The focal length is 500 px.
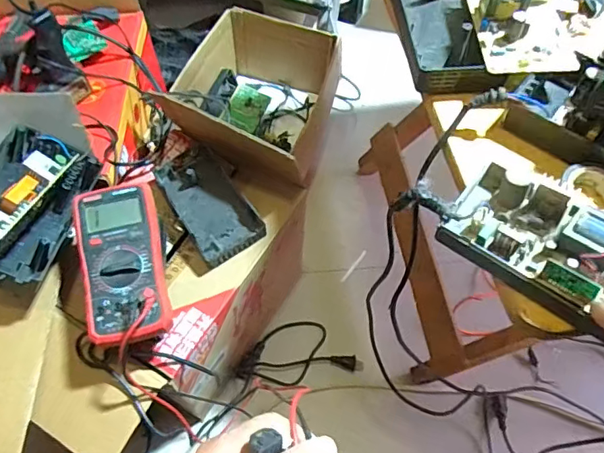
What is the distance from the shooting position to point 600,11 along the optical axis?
0.477 metres

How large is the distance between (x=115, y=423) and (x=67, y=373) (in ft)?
0.279

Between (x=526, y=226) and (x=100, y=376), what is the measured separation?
506 millimetres

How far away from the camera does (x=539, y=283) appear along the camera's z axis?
32.7 centimetres

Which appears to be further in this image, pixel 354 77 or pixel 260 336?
pixel 354 77

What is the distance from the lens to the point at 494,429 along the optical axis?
79.7 cm

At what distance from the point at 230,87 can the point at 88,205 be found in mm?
601

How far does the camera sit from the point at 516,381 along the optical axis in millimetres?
841

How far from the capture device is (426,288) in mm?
819

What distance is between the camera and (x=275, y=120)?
1069 mm

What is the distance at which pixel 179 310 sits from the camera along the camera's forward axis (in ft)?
2.038

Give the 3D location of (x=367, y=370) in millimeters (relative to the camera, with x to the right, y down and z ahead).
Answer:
(109, 242, 854)

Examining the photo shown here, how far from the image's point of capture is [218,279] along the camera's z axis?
643 millimetres

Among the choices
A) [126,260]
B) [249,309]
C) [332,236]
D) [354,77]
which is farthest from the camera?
[354,77]

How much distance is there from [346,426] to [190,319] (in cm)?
36.9

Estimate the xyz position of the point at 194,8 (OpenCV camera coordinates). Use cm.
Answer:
(-29.0, -58.9, 134.1)

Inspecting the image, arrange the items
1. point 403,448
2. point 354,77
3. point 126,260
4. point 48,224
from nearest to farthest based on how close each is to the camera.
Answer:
point 126,260 < point 48,224 < point 403,448 < point 354,77

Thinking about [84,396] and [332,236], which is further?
[332,236]

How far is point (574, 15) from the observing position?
1.549 feet

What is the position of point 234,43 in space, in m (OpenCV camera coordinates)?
(-0.148, -0.397, 1.084)

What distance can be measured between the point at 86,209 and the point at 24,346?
178mm

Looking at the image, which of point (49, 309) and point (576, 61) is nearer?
point (576, 61)

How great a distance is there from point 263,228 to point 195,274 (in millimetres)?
108
